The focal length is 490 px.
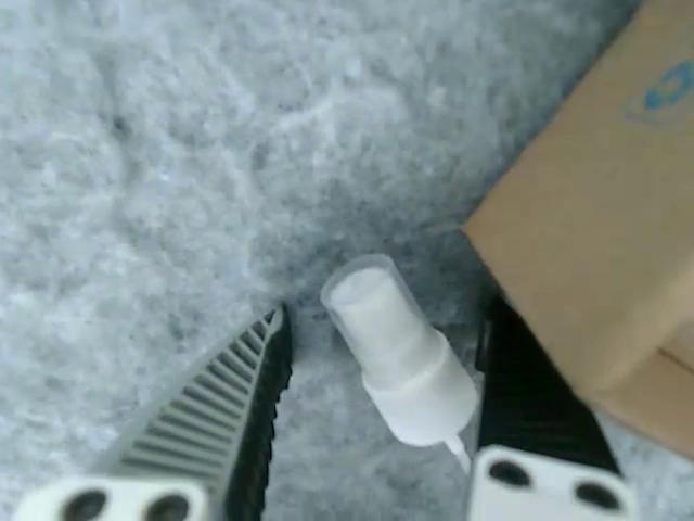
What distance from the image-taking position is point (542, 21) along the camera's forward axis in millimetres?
89

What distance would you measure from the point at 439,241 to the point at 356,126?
0.03 metres

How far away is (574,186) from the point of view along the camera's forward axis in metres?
0.08

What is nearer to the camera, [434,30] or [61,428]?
[434,30]

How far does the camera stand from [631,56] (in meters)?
0.08

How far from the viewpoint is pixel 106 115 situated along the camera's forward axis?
9.7 centimetres

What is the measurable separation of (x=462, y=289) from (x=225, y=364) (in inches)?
2.16

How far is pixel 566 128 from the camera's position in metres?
0.09

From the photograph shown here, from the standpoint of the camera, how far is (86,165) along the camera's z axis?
0.334 ft

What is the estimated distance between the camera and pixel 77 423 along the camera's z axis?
131 millimetres

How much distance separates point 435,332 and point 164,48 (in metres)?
0.08

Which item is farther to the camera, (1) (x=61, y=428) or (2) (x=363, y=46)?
(1) (x=61, y=428)

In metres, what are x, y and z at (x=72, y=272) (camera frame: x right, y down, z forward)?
(-0.062, 0.001, 0.112)

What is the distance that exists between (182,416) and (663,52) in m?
0.10

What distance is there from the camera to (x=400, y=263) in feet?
0.36

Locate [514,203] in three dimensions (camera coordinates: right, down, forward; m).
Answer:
(0.033, -0.012, 0.095)

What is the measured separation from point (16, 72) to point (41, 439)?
0.313ft

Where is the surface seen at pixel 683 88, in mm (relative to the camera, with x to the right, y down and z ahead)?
(50, -26, 72)

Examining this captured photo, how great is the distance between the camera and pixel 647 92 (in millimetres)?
78

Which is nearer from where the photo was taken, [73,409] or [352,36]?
[352,36]

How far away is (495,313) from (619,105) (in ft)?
0.16
